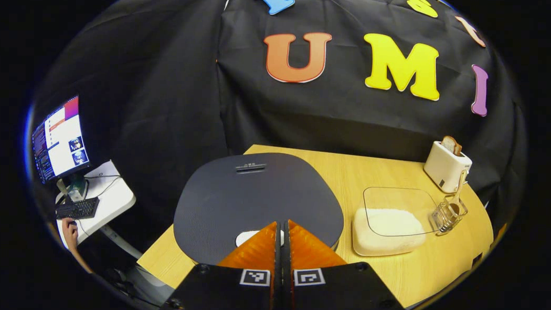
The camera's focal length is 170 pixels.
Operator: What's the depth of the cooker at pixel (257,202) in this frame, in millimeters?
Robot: around 186 mm
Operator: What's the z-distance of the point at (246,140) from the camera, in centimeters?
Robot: around 85.8 cm
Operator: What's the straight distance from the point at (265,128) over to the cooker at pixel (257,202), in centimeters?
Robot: around 64.3 cm
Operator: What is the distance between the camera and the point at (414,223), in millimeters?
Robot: around 256 mm
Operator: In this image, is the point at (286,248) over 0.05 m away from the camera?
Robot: yes
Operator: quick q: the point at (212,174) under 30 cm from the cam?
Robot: yes
